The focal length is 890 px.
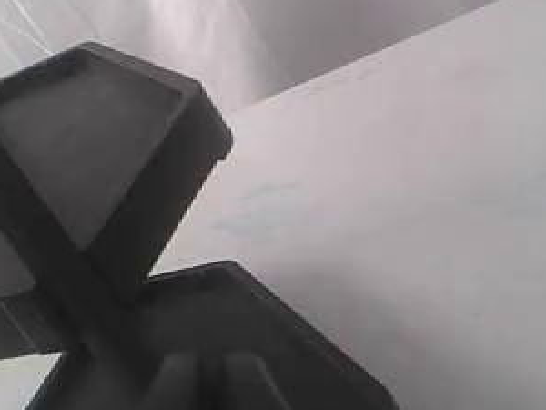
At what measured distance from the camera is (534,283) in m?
0.421

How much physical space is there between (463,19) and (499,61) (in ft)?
0.341

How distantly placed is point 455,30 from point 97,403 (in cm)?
40.9

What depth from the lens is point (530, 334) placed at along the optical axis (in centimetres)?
39.6

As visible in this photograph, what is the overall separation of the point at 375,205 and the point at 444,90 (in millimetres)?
133

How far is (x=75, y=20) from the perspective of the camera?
34.52 inches

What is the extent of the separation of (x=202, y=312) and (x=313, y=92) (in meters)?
0.292

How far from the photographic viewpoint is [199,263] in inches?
22.38

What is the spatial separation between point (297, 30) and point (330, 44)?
0.107 feet

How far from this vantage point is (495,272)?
0.440 meters

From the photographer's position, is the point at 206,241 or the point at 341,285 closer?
the point at 341,285

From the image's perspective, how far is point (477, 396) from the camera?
14.85 inches

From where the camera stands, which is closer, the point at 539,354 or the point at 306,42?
the point at 539,354

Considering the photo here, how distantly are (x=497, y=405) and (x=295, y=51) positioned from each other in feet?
1.695

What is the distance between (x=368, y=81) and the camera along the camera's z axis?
69.6cm

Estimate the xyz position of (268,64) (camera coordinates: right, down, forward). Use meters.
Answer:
(-0.004, -0.132, 0.846)

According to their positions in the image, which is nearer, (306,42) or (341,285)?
(341,285)

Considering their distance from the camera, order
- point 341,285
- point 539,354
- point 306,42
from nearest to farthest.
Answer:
point 539,354 → point 341,285 → point 306,42

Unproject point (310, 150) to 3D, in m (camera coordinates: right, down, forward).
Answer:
(0.026, -0.039, 0.638)

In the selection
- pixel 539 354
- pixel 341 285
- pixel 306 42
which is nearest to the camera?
pixel 539 354

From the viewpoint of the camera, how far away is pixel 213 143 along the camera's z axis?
0.331 meters

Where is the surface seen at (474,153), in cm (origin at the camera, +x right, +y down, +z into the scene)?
(11.7, -3.0, 54.1)

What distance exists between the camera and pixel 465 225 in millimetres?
483
